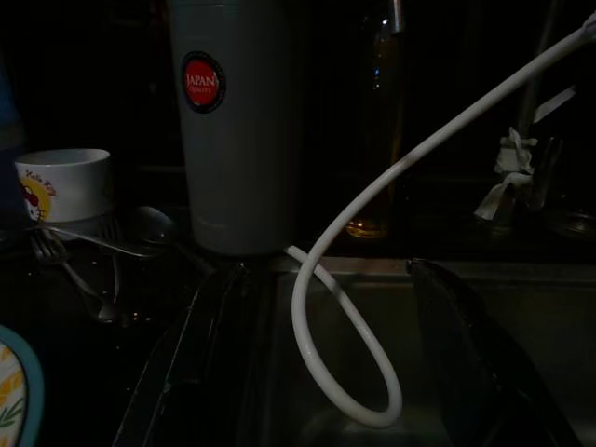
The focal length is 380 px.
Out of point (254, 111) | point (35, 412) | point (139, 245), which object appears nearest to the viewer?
point (35, 412)

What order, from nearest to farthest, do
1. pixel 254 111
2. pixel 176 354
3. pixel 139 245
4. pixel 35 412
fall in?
pixel 176 354 → pixel 35 412 → pixel 254 111 → pixel 139 245

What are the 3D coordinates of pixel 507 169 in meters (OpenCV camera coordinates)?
(0.222, -0.050, 0.396)

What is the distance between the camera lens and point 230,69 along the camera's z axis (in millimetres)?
295

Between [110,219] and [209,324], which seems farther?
[110,219]

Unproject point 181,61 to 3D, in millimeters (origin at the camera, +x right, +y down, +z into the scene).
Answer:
(-95, -127, 308)

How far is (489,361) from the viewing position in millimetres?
68

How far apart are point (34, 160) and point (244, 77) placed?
23.3 centimetres

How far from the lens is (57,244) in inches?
13.88

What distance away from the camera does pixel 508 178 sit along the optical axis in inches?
15.25

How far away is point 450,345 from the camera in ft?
0.26

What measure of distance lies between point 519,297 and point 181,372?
0.42 meters

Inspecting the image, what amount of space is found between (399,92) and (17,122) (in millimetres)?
367

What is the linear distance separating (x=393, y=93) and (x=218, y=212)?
199mm

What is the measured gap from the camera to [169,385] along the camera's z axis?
0.205ft

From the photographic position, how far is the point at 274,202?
1.155 ft

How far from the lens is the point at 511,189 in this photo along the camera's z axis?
390mm

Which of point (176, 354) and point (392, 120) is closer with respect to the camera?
point (176, 354)

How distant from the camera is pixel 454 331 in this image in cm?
7.9

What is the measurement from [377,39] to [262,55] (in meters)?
0.12

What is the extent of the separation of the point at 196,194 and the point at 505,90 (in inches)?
10.74

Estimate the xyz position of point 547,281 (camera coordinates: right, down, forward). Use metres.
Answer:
(0.262, 0.069, 0.392)
